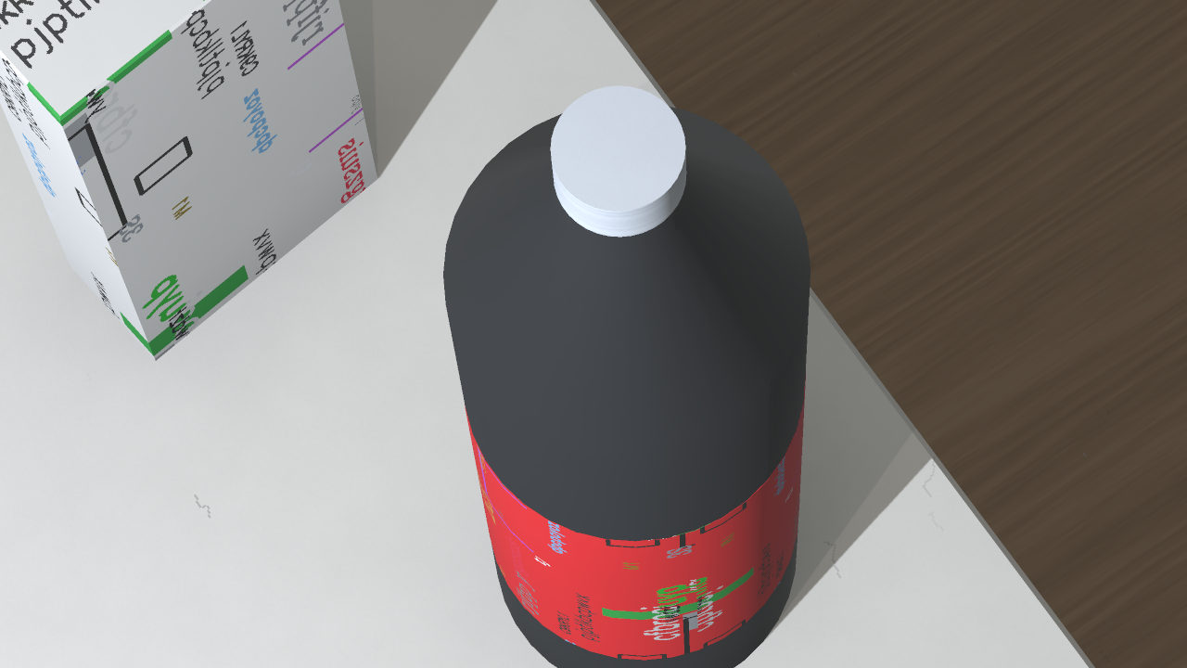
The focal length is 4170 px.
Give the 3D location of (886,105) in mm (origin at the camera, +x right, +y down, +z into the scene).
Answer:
(142, -111, 2019)

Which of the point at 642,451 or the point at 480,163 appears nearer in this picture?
the point at 642,451

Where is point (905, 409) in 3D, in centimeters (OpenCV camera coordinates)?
(14.7, 3.6, 196.7)

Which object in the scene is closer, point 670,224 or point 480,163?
point 670,224

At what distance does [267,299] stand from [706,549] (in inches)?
8.73

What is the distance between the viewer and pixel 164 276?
1195mm

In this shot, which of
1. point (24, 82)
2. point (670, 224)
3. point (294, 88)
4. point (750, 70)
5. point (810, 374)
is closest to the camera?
point (670, 224)

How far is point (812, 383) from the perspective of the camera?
123.3cm

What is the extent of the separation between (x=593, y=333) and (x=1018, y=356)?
1034mm

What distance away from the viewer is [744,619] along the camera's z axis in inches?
45.77

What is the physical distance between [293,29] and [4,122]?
174 millimetres

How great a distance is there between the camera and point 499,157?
1004 millimetres

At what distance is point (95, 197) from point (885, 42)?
96.0 cm

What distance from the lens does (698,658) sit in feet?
3.85

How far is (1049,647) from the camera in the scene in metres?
1.20

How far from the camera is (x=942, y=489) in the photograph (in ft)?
4.00

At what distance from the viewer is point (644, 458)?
99.3 centimetres

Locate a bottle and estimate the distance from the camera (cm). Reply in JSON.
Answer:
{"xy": [634, 381], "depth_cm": 96.9}
